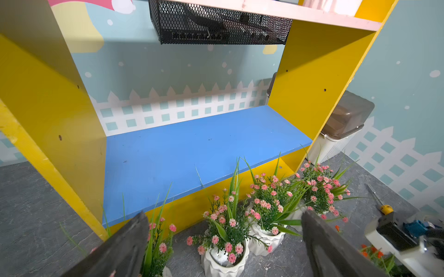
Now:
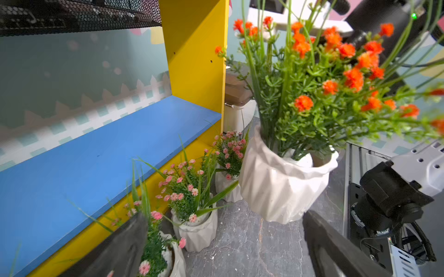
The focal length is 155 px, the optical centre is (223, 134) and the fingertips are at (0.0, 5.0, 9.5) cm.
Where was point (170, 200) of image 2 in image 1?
[259, 204]
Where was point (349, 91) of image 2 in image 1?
out of view
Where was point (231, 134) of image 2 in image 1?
[323, 169]
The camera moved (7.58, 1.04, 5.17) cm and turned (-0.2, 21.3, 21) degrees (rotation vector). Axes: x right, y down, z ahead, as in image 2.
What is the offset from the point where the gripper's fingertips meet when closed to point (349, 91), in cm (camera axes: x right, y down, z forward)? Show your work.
Same point in image 1: out of view, so can't triangulate
Depth by eye ≈ 8.7 cm
Right of the camera ≈ 7.0 cm
Down from the camera ≈ -2.2 cm
Offset = (right, down, depth) - fingertips = (7.0, -2.2, 8.7) - (0.0, 5.0, 9.5) = (7.0, -7.2, -0.8) cm
Between the fingers? no
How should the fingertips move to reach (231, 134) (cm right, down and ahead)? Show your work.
Same point in image 1: (323, 169)
Lens distortion: small
Corrected for the turn = (323, 169) rotated by (0.2, -21.3, -21) degrees = (260, 140)
Parallax in x = 260 - 231 = 29 px
Pixels from centre = 260 - 223 = 37 px
Depth = (focal length × move right - pixels from centre × move ahead) / parallax = (155 × 7.58 - 37 × 5.17) / 29 = (1174.9 - 191.29) / 29 = 983.61 / 29 = 33.9 cm
Right of the camera ≈ 1.6 cm
Down from the camera ≈ 0.1 cm
Offset = (right, down, depth) - fingertips = (1.6, 0.1, 33.9) - (0.0, 5.0, 9.5) = (1.6, -4.9, 24.4) cm
Between the fingers? no
